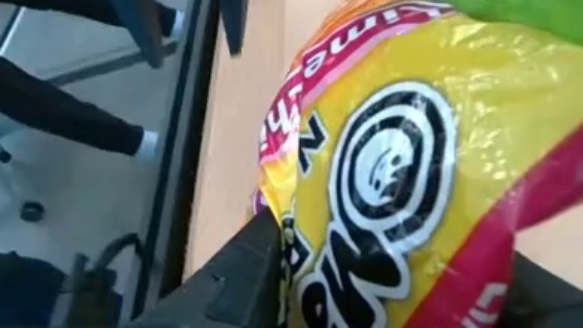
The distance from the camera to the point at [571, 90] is six centimetres.
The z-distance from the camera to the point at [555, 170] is six centimetres.
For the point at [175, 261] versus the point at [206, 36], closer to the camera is the point at [175, 261].
